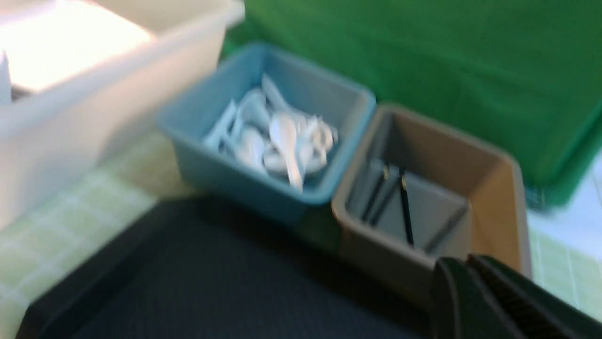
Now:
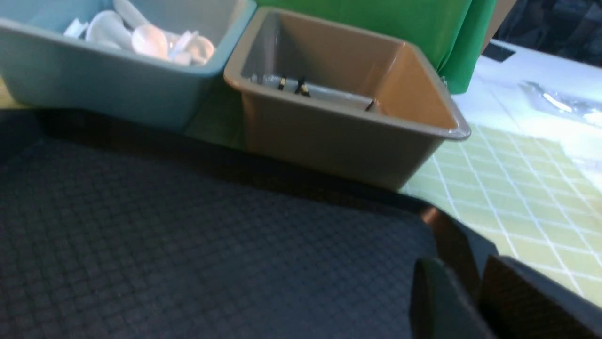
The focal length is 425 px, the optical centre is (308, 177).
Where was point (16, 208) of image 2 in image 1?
[174, 284]
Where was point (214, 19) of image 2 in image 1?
[338, 107]
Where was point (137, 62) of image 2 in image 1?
[271, 189]
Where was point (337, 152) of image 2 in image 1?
[411, 280]
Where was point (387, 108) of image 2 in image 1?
[479, 215]
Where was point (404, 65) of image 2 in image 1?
[500, 183]
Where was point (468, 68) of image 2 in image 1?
[570, 185]
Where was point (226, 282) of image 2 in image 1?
out of view
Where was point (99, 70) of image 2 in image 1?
[243, 183]
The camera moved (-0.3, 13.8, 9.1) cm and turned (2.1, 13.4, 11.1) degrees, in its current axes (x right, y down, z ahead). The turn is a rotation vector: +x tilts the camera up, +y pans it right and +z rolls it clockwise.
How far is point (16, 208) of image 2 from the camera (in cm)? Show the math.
Same point in image 1: (174, 284)
Lens distortion: small
Corrected for the turn = (174, 284) rotated by (-2.1, -13.4, -11.1) degrees = (81, 350)
Parallax in y = 350 - 208 = 142 px
Pixels from centre = 350 - 177 = 173 px
Depth = (focal length * move down - pixels from centre * move ahead) / parallax = (425 * 13.8 - 173 * 9.1) / 142 = (5865 - 1574.3) / 142 = 4290.7 / 142 = 30.2 cm
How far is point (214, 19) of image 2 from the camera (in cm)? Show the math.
Same point in image 1: (338, 107)
Lens distortion: small
Corrected for the turn = (338, 107) rotated by (-2.1, -13.4, -11.1) degrees = (226, 127)
Parallax in y = 127 - 19 = 108 px
Pixels from centre = 127 - 177 = -50 px
Depth = (focal length * move down - pixels from centre * move ahead) / parallax = (425 * 13.8 - (-50) * 9.1) / 108 = (5865 - (-455)) / 108 = 6320 / 108 = 58.5 cm
